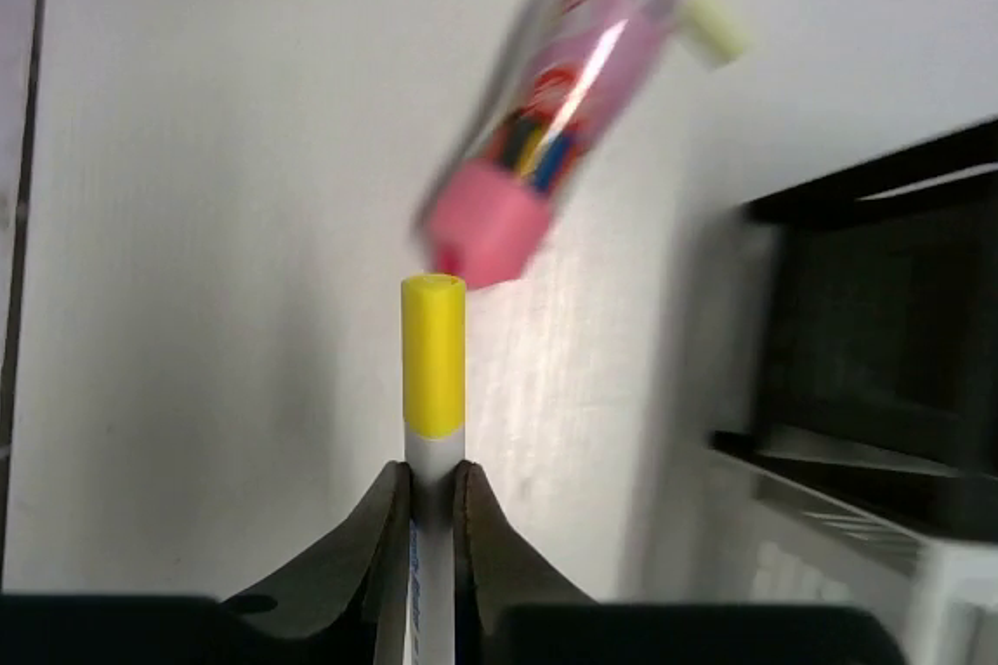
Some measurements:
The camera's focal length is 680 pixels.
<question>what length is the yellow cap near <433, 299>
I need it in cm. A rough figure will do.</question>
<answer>3 cm</answer>
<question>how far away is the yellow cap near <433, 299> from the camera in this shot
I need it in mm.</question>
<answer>125 mm</answer>
